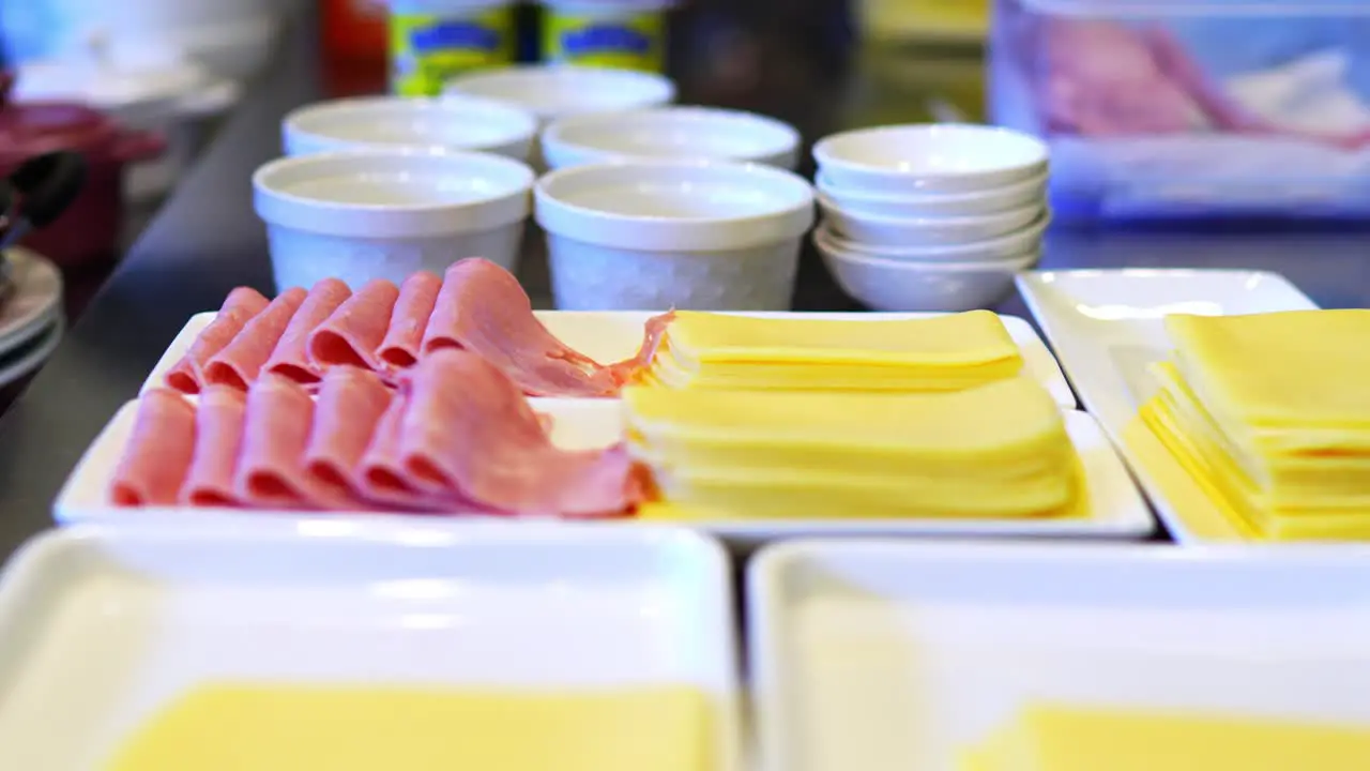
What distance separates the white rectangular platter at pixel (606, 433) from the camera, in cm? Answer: The white rectangular platter at pixel (606, 433) sits about 64.9cm away.
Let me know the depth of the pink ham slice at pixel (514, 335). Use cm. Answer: About 69.5cm from the camera.
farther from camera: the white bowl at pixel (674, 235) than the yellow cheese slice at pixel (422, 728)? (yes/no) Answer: yes
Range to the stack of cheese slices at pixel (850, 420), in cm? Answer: Roughly 60.8cm.
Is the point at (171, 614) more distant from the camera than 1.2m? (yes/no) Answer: no
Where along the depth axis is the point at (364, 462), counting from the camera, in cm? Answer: It's roughly 59.1cm from the lens.
